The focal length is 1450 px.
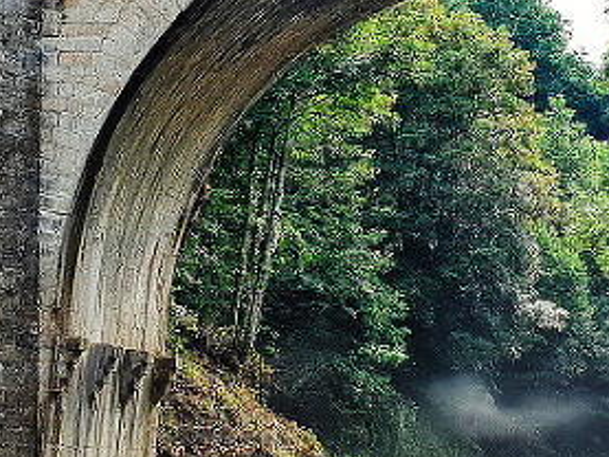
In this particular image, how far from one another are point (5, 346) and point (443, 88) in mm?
26400

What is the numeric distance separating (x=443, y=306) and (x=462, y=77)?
718 centimetres

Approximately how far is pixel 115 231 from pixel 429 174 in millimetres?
25476

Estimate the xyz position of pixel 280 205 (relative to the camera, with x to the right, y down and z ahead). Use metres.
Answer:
(-0.44, -0.44, 28.04)

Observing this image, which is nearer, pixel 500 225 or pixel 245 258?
pixel 245 258

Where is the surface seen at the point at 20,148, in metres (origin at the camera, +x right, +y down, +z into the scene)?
(-2.57, -0.73, 13.63)

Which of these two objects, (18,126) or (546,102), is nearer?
(18,126)

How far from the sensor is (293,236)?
98.8 ft

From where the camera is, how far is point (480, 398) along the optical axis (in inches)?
1688

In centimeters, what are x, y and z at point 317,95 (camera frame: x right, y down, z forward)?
(27, -253, 2779)

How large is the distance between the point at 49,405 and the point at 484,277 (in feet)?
94.1

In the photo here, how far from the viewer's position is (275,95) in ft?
88.6

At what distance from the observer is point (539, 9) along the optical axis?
66.0 m

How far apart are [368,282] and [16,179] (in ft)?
69.2

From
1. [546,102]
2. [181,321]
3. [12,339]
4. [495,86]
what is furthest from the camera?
[546,102]

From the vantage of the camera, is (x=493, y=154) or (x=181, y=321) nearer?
(x=181, y=321)

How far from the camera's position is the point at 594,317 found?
49.6 meters

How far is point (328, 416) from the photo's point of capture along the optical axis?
112ft

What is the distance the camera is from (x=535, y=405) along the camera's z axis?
45992mm

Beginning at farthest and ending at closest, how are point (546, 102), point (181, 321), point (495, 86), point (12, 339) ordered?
point (546, 102), point (495, 86), point (181, 321), point (12, 339)

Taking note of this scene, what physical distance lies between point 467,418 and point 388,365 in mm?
5268

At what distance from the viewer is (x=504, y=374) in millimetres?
45027

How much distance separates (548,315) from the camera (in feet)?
144
